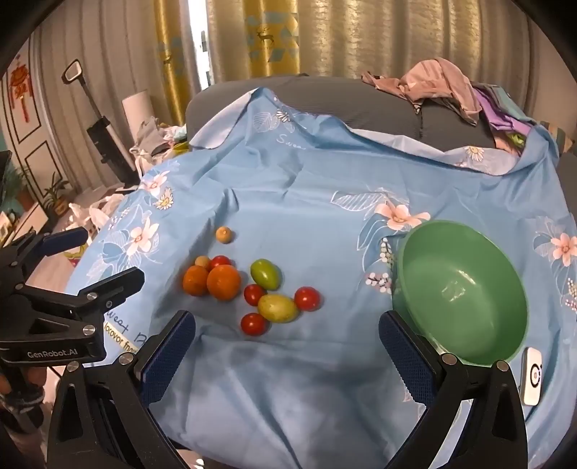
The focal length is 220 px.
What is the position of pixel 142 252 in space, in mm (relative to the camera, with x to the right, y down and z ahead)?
(-264, 9, 343)

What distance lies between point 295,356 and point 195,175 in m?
0.458

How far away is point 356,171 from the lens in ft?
1.573

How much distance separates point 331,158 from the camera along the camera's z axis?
1.745 ft

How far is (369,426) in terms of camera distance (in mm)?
159

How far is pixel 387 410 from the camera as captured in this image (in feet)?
0.551

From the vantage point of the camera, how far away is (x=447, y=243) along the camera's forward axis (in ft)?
0.853

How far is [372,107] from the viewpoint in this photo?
0.505m

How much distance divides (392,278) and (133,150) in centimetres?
88.1

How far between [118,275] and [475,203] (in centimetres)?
64.2

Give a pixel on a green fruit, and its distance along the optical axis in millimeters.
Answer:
[265,274], 277 millimeters

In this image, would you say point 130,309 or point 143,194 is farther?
point 143,194

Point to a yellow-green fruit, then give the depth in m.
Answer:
[277, 307], 0.240 m

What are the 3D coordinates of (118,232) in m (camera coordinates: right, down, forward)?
(-0.372, -0.033, 0.383)

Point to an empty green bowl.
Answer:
[459, 292]

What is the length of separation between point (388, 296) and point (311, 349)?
0.344 ft

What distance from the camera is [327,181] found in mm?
441

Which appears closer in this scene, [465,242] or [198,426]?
[198,426]

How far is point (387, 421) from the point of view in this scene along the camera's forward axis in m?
0.159
